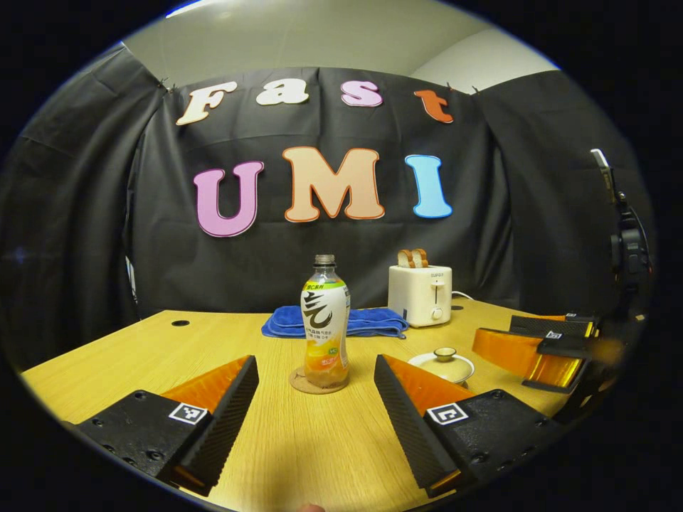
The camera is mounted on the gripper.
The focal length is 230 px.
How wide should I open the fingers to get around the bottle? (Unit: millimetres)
about 53 mm
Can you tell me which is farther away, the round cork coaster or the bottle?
the round cork coaster
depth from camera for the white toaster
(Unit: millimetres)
about 494 mm
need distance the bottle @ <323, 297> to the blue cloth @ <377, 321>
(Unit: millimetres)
about 312 mm
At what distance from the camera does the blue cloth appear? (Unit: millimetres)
about 510 mm
